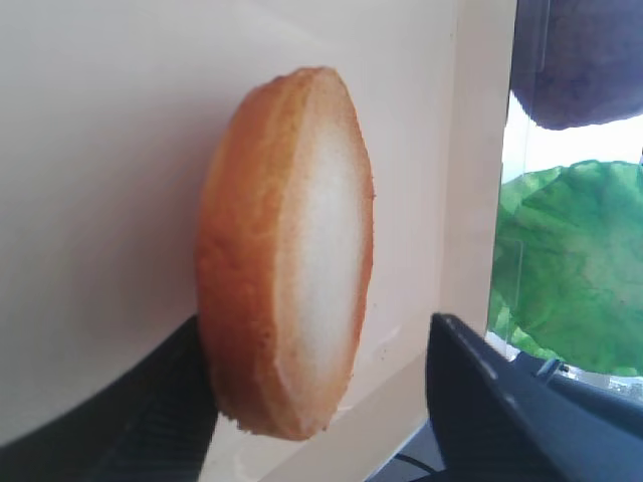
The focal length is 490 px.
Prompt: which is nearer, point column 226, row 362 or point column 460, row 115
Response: Point column 226, row 362.

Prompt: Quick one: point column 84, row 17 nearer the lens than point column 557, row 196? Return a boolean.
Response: True

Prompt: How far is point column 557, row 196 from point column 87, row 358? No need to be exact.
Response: 23 cm.

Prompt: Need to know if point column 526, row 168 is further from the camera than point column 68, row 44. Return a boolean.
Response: True

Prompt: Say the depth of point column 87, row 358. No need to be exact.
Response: 12 cm.

